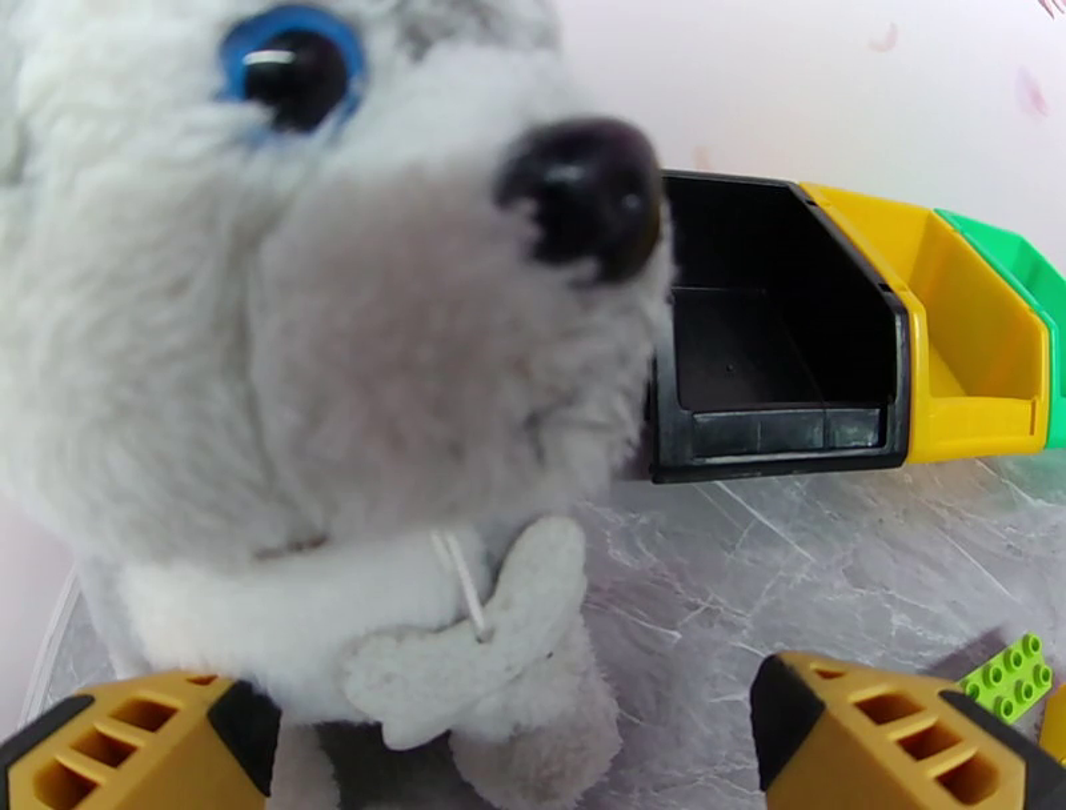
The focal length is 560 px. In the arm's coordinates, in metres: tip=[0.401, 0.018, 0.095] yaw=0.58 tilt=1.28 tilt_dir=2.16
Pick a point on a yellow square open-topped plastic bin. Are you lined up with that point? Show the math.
Yellow square open-topped plastic bin: pixel (978, 341)
Spot straight below the gripper: (534, 770)
Gap right in the picture ≈ 0.278 m
Gap up in the picture ≈ 0.176 m
Picture right, in the arm's axes = (cos(yaw), sin(yaw)) = (cos(0.58), sin(0.58)) = (0.836, 0.548)
Picture up, in the arm's axes = (-sin(yaw), cos(yaw)) = (-0.548, 0.836)
Move = gap right × picture right + gap up × picture up = 0.278 × (0.836, 0.548) + 0.176 × (-0.548, 0.836) = (0.136, 0.299) m
Target = tip + move = (0.401, 0.018) + (0.136, 0.299) = (0.537, 0.317) m
Distance to move = √(0.136² + 0.299²) = 0.328 m
Lined up (within 0.02 m)? 0.328 ≥ 0.02, so no
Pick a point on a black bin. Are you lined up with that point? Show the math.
Black bin: pixel (782, 364)
Spot straight below the gripper: (534, 770)
Gap right in the picture ≈ 0.142 m
Gap up in the picture ≈ 0.194 m
Picture right, in the arm's axes = (cos(yaw), sin(yaw)) = (cos(0.58), sin(0.58)) = (0.836, 0.548)
Picture up, in the arm's axes = (-sin(yaw), cos(yaw)) = (-0.548, 0.836)
Move = gap right × picture right + gap up × picture up = 0.142 × (0.836, 0.548) + 0.194 × (-0.548, 0.836) = (0.012, 0.240) m
Target = tip + move = (0.401, 0.018) + (0.012, 0.240) = (0.413, 0.258) m
Distance to move = √(0.012² + 0.240²) = 0.240 m
Lined up (within 0.02 m)? 0.240 ≥ 0.02, so no
